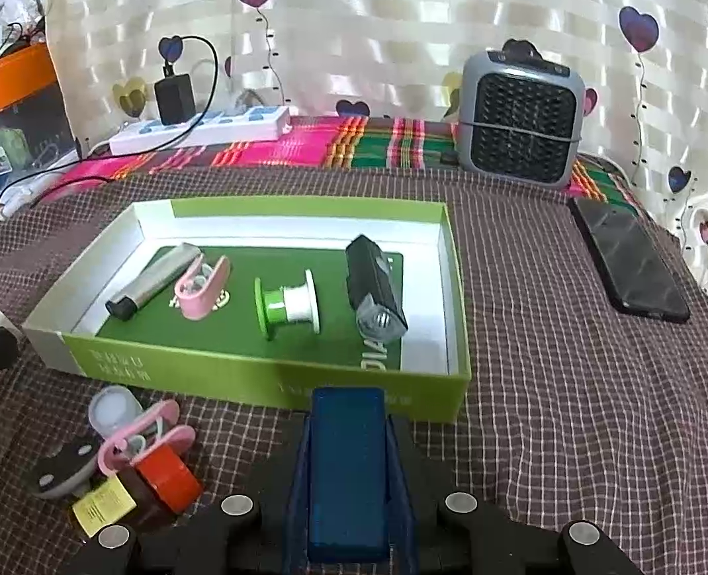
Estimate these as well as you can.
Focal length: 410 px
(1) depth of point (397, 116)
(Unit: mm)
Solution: 530 millimeters.
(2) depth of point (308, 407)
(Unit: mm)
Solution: 181 millimeters.
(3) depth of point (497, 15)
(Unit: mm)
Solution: 390 millimeters.
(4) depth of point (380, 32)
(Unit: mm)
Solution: 444 millimeters.
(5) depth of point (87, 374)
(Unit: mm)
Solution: 190 millimeters.
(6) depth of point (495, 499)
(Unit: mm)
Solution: 147 millimeters.
